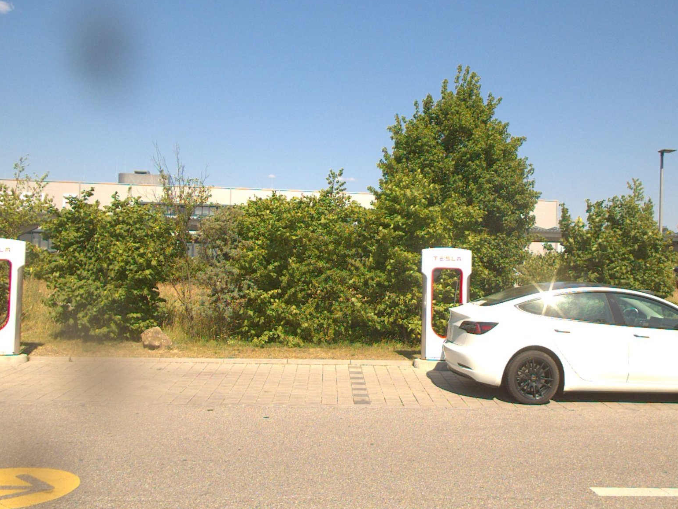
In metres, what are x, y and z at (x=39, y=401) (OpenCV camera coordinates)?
(-3.51, 1.65, 8.49)

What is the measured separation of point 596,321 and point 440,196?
23.7 ft

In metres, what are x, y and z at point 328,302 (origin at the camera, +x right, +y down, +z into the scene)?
(-0.21, 0.88, 13.74)

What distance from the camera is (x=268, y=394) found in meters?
9.12

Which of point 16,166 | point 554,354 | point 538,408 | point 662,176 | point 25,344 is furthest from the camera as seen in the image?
point 16,166

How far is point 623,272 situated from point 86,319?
10001mm

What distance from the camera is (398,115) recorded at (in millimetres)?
17268

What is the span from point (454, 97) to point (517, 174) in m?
2.30

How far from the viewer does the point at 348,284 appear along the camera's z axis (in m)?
13.9

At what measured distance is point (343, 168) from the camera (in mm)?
33314

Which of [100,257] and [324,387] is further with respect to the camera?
[100,257]

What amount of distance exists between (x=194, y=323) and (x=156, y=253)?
1580 mm

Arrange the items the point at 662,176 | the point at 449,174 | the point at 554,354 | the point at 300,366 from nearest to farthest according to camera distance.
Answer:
the point at 554,354
the point at 300,366
the point at 449,174
the point at 662,176

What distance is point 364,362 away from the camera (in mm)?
11340

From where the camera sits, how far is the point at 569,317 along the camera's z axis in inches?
346

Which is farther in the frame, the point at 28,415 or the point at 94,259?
the point at 94,259

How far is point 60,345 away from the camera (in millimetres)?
12704

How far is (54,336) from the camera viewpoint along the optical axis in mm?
13718

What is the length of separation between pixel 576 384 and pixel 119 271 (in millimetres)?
8453

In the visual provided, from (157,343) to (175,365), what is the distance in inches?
51.7

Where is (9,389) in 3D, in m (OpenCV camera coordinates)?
(-4.17, 1.63, 9.14)

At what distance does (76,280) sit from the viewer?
13.5 metres

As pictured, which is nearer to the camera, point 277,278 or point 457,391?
point 457,391
